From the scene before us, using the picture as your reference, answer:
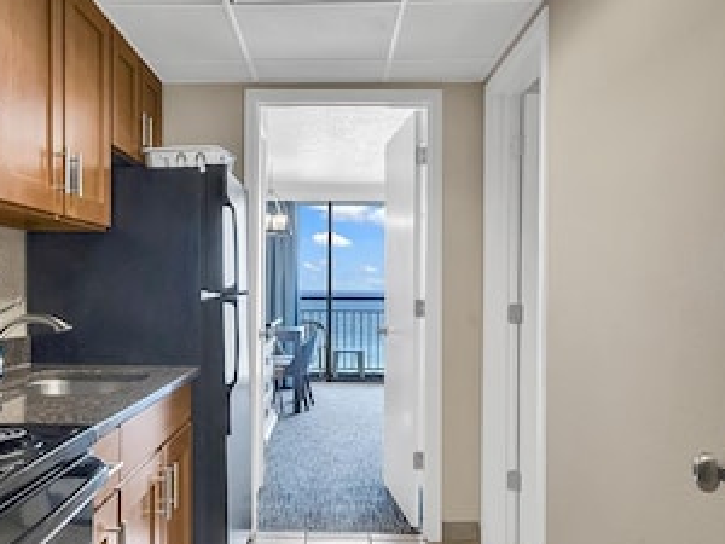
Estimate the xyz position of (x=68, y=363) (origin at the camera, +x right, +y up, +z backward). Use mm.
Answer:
(-1069, -332, -2554)

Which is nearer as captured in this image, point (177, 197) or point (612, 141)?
point (612, 141)

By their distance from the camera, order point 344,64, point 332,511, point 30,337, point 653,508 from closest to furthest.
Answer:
point 653,508, point 30,337, point 344,64, point 332,511

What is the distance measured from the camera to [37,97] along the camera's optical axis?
6.48 feet

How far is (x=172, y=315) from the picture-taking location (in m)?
2.59

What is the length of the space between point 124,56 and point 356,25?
0.92m

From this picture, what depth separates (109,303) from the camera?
260 cm

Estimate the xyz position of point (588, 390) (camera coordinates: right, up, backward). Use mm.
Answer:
(623, -334, -2120)

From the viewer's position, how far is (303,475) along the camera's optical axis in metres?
4.58

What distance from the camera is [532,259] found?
3.40 meters

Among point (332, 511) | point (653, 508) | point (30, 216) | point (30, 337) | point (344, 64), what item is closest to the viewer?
point (653, 508)

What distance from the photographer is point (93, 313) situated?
259 cm

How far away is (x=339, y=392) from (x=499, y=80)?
5.57 metres

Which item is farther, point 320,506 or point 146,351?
point 320,506

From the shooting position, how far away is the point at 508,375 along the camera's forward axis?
3.37m

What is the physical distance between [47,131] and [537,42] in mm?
1699

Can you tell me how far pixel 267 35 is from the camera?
2.83 m

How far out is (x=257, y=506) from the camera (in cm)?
356

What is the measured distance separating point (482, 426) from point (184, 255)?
1.63 meters

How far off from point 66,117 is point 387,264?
231 cm

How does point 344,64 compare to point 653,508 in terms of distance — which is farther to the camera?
point 344,64

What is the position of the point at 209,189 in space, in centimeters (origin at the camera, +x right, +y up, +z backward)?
(-57, 30, -265)

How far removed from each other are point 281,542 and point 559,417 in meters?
1.60
